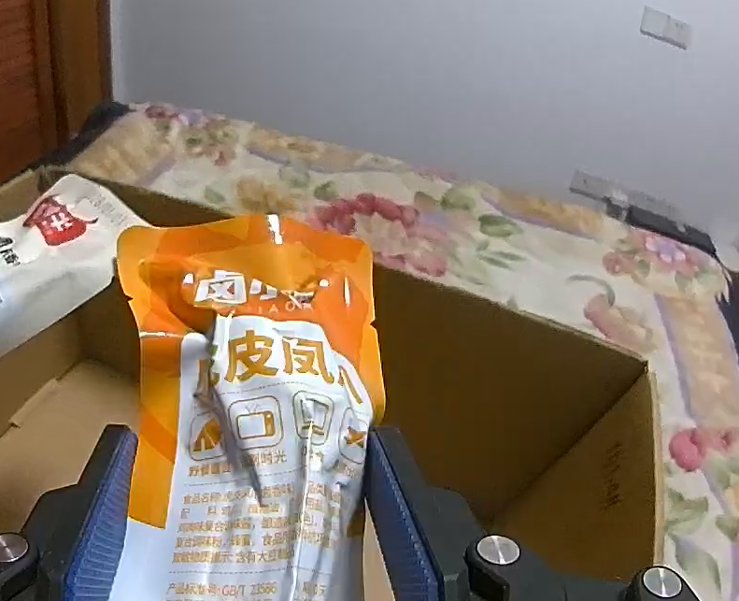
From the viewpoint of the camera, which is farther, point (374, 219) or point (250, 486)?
point (374, 219)

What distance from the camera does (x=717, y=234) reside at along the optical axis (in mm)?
1839

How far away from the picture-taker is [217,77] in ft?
6.383

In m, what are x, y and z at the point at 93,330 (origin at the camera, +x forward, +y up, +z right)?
(0.303, -0.018, -0.157)

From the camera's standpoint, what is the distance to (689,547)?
58.9 cm

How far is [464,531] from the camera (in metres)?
0.084

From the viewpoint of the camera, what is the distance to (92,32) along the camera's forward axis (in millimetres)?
1723

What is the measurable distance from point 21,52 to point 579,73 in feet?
5.189

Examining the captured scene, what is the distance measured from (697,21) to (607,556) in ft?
6.157

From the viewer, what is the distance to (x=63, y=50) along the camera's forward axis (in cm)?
98.4

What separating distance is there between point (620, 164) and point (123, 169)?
1597 millimetres

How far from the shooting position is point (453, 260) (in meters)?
1.014

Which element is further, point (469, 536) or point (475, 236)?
point (475, 236)

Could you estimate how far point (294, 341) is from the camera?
4.57 inches

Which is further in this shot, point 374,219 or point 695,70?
point 695,70

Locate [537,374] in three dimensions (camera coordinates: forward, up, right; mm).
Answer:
(230, -30, 70)

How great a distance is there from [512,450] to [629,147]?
1.814 m
